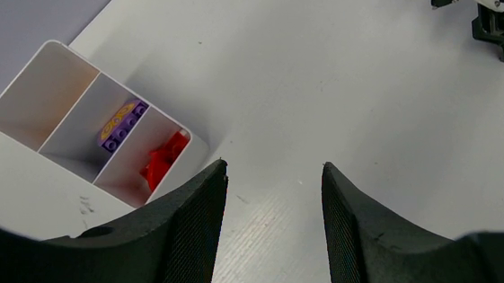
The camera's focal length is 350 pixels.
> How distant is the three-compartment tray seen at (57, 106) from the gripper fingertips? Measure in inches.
12.7 in
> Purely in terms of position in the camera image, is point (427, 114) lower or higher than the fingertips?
higher
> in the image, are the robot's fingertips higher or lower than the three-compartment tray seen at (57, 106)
lower
